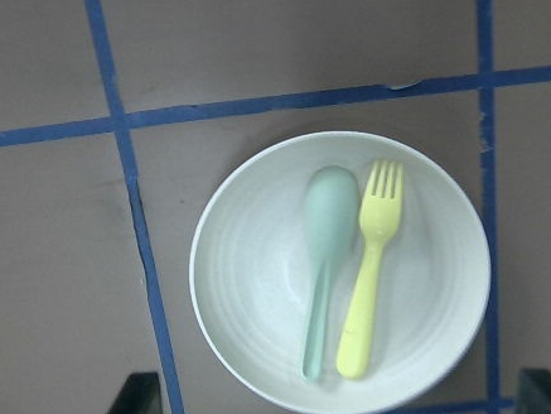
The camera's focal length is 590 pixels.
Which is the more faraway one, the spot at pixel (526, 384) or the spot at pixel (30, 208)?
That's the spot at pixel (30, 208).
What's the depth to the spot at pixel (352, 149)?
It's 38.7 cm away.
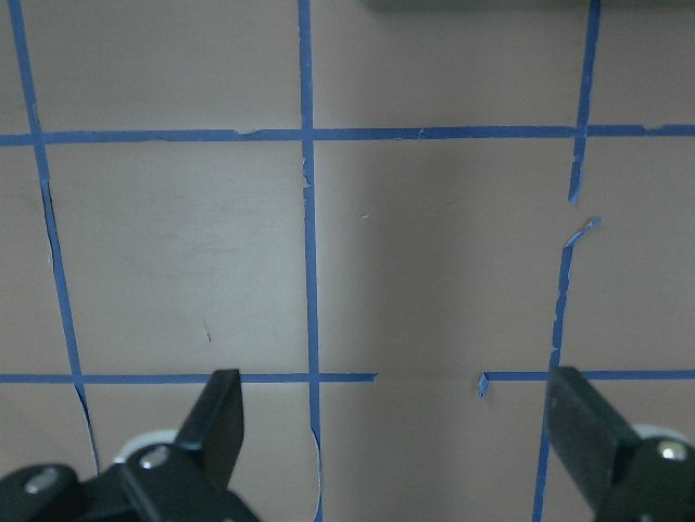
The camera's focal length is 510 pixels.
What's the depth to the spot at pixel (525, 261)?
It's 47.2 cm away.
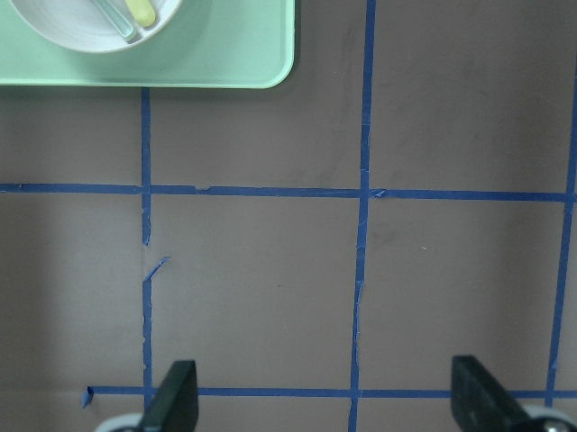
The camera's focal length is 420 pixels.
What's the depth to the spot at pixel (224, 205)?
It's 46.8 cm away.
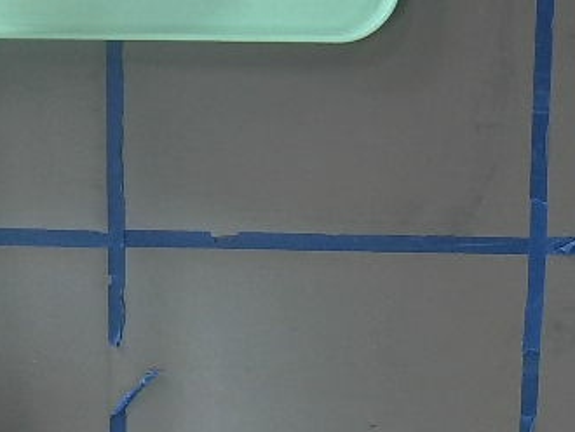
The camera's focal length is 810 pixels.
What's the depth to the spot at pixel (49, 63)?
It's 48.4 cm away.
